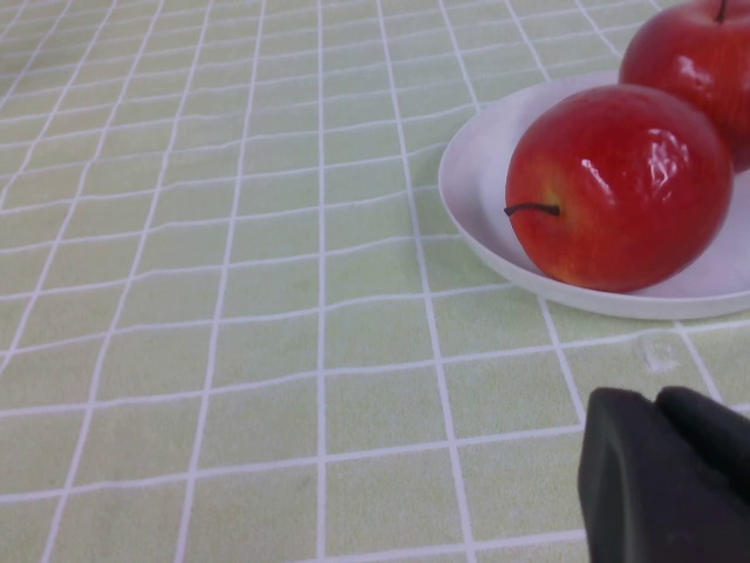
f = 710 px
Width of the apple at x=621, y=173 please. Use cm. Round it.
~8 cm
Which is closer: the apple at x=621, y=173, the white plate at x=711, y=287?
the apple
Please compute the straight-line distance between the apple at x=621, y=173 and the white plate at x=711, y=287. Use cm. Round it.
~8 cm
